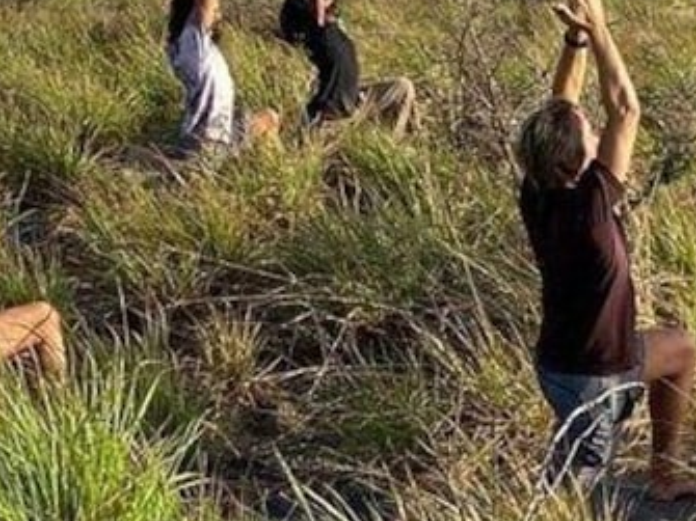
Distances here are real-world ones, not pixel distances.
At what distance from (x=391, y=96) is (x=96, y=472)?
15.9ft

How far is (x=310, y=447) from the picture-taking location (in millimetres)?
5182

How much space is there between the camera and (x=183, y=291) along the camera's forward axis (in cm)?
634

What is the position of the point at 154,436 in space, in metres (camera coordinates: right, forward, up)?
(-0.55, 4.94, -0.51)

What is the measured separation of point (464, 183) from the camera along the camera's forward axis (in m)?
6.82

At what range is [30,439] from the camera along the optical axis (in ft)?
13.7

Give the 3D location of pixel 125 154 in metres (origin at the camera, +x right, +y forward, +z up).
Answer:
(-1.14, 8.79, 0.55)

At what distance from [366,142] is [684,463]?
135 inches

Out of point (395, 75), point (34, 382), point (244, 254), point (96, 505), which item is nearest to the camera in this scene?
point (96, 505)

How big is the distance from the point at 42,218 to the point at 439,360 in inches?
117

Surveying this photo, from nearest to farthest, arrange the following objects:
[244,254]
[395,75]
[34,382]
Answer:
1. [34,382]
2. [244,254]
3. [395,75]

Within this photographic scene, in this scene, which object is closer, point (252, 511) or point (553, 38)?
point (252, 511)

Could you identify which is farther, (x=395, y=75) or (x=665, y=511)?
(x=395, y=75)

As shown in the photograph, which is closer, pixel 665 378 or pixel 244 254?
pixel 665 378

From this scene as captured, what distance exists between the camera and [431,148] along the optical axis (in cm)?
758

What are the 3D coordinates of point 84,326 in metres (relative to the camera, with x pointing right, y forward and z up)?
(-0.94, 6.14, -0.24)

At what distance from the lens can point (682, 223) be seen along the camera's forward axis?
6127 mm

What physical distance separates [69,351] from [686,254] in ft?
7.15

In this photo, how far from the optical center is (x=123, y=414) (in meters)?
4.73

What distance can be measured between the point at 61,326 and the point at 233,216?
1.21m

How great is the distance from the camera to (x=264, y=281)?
21.0 ft

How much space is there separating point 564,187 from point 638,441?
927 mm

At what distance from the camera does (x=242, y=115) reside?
29.2ft
